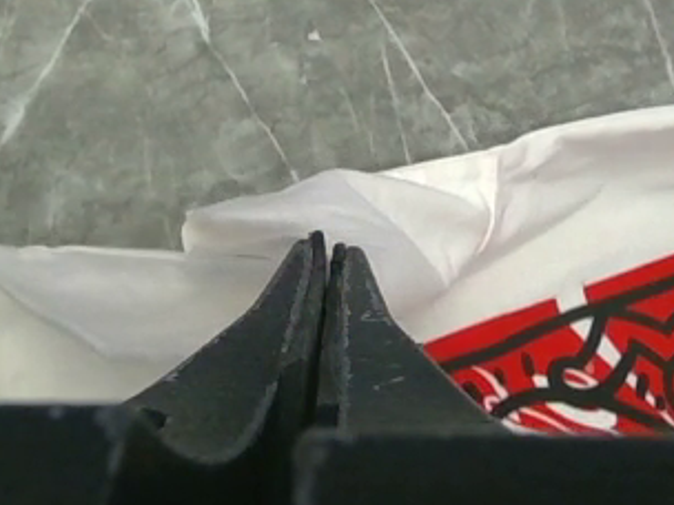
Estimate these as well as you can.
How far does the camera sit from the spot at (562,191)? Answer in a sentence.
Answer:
The spot at (562,191) is at a depth of 44.4 centimetres.
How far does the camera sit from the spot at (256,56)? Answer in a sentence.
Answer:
The spot at (256,56) is at a depth of 43.3 centimetres.
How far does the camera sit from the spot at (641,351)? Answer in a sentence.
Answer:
The spot at (641,351) is at a depth of 44.1 centimetres.
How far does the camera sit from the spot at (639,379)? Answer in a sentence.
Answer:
The spot at (639,379) is at a depth of 43.3 centimetres.
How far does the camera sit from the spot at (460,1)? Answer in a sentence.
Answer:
The spot at (460,1) is at a depth of 49.6 centimetres.
